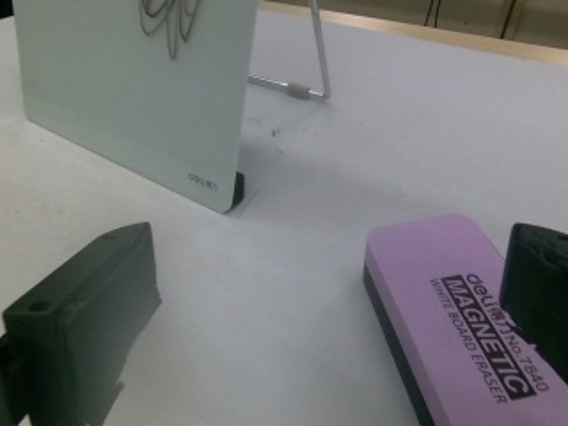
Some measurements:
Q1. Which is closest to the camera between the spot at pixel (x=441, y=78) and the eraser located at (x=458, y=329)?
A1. That would be the eraser located at (x=458, y=329).

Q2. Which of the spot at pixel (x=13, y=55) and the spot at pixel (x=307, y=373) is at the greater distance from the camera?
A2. The spot at pixel (x=13, y=55) is further.

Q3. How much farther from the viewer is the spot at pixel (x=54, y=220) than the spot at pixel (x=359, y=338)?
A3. Close to 2.4 inches.

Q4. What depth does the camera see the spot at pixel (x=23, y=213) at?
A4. 9.0 inches from the camera.

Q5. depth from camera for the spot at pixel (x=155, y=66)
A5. I'd say 8.5 inches.

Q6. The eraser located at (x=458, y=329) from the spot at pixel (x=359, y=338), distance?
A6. approx 1.7 inches

